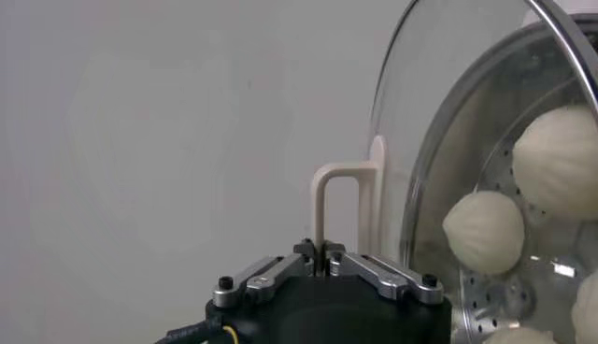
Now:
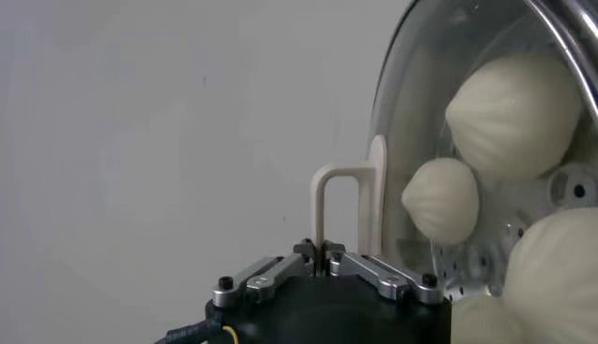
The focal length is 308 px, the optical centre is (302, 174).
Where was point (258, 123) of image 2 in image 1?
[295, 134]
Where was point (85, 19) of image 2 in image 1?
[147, 13]
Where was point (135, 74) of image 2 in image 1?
[186, 70]
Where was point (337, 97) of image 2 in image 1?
[375, 119]
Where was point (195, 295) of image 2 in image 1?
[207, 294]
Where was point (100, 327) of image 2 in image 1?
[108, 313]
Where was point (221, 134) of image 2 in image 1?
[259, 139]
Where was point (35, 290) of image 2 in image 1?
[51, 266]
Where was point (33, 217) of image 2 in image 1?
[62, 193]
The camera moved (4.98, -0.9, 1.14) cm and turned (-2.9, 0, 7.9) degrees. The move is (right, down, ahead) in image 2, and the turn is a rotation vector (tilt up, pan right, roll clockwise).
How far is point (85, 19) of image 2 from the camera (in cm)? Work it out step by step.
Same point in image 1: (147, 13)
Lens distortion: small
With the camera's turn undone = (147, 13) rotated by (2.9, 0, -7.9) degrees = (121, 16)
Shift in x = 121 - 85 = 36 px
Pixels from centre = 121 - 302 = -181 px
Depth = (focal length * move right - pixels from centre * move ahead) / shift = (308 * 4.98 - (-181) * 1.14) / 36 = (1533.84 - (-206.34)) / 36 = 1740.18 / 36 = 48.3 cm
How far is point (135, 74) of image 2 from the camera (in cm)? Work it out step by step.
Same point in image 1: (186, 70)
Lens distortion: small
With the camera's turn undone = (186, 70) rotated by (2.9, 0, -7.9) degrees = (169, 70)
Shift in x = 169 - 135 = 34 px
Pixels from centre = 169 - 302 = -133 px
Depth = (focal length * move right - pixels from centre * move ahead) / shift = (308 * 4.98 - (-133) * 1.14) / 34 = (1533.84 - (-151.62)) / 34 = 1685.46 / 34 = 49.6 cm
